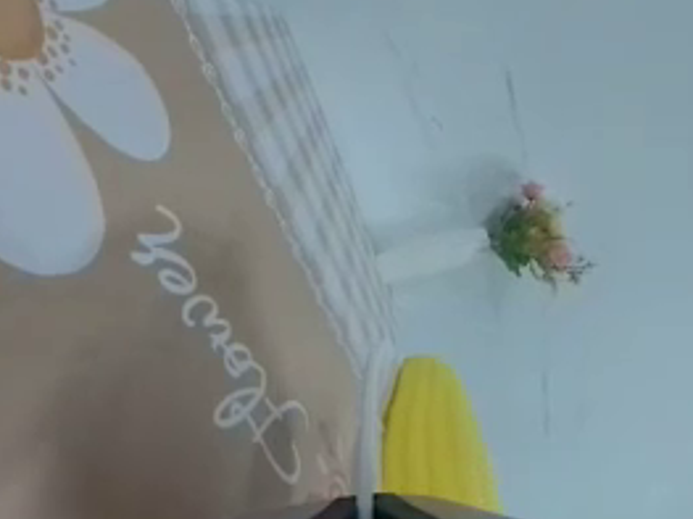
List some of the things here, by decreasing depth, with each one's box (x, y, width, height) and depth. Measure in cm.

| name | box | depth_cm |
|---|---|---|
| white vase | [377, 227, 113, 58] | 70.5 |
| pink flower bouquet | [487, 182, 106, 105] | 62.9 |

